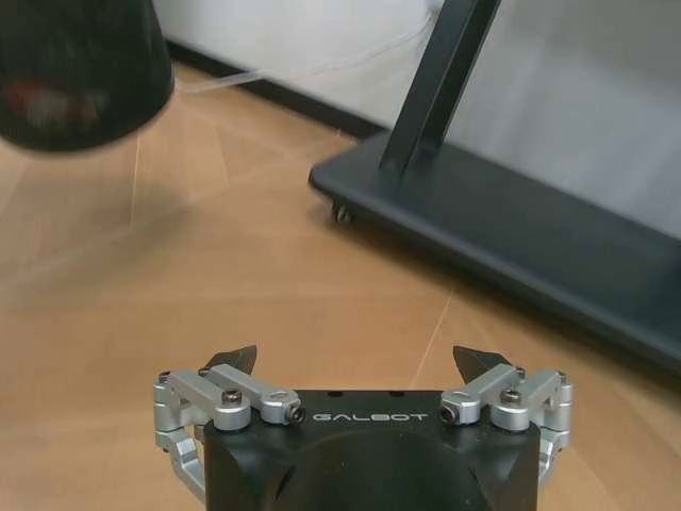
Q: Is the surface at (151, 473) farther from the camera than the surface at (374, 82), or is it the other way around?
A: the surface at (374, 82)
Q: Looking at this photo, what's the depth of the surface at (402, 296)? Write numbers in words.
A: fifty-six centimetres
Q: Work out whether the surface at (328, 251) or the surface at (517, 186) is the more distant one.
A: the surface at (517, 186)
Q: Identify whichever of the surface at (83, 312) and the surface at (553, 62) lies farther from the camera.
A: the surface at (553, 62)
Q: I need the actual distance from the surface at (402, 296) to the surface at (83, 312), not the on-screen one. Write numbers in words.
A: thirty-seven centimetres
